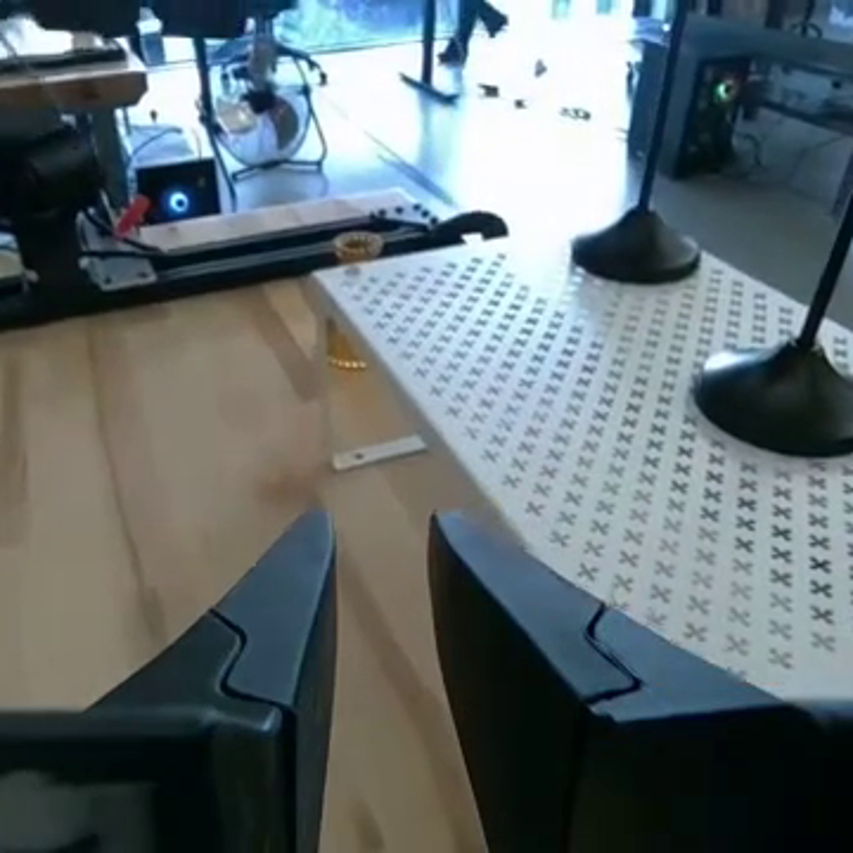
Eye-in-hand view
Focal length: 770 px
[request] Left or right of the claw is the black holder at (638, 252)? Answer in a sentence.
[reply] Relative to my fingers, the black holder at (638, 252) is on my right.
